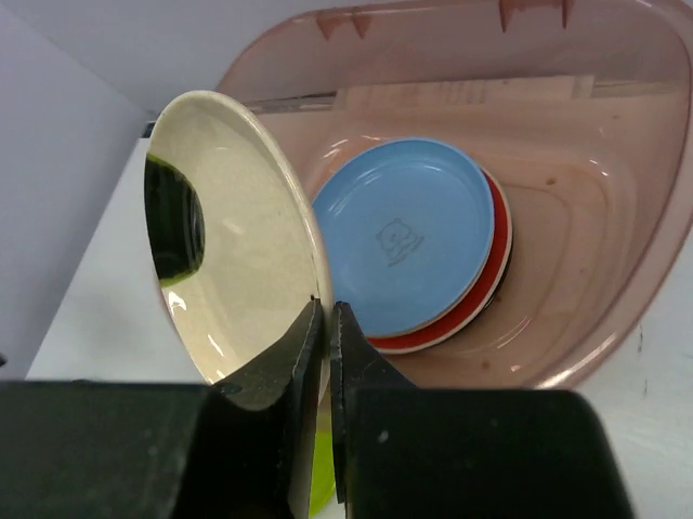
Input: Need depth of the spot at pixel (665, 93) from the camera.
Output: It's about 15 in away.
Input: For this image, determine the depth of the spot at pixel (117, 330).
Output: 25 in.
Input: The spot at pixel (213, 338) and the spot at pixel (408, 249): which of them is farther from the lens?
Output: The spot at pixel (408, 249) is further.
